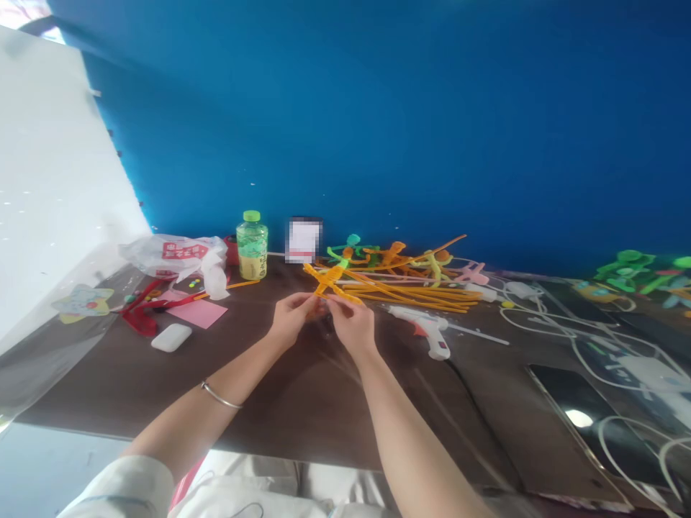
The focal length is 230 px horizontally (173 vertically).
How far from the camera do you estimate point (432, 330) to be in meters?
0.469

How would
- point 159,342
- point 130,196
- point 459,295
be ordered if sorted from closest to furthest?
point 159,342, point 130,196, point 459,295

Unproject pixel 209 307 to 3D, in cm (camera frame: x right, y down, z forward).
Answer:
(-25.8, 12.5, 39.6)

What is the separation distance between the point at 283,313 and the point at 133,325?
0.869ft

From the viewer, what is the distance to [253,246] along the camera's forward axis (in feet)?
1.374

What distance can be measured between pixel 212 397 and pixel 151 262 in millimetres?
369

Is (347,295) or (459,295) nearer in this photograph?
(347,295)

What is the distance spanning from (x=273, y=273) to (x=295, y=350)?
0.843 ft

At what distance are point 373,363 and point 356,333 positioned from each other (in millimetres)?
52

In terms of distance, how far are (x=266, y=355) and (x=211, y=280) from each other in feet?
0.684

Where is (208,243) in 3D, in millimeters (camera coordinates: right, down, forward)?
(-317, -50, 478)

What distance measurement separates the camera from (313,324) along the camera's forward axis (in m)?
0.426

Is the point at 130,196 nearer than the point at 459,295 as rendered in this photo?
Yes

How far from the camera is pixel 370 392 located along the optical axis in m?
0.310

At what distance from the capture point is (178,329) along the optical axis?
321mm

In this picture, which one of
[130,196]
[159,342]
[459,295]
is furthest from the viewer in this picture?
[459,295]

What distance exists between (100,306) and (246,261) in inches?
10.93

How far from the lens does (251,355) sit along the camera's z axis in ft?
0.938

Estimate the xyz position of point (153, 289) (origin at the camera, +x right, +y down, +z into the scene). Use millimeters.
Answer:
(-396, 85, 398)

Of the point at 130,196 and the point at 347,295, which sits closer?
the point at 347,295

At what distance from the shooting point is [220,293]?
1.262 feet

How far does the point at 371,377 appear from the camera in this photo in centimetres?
31.7

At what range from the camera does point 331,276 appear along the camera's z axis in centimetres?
38.2
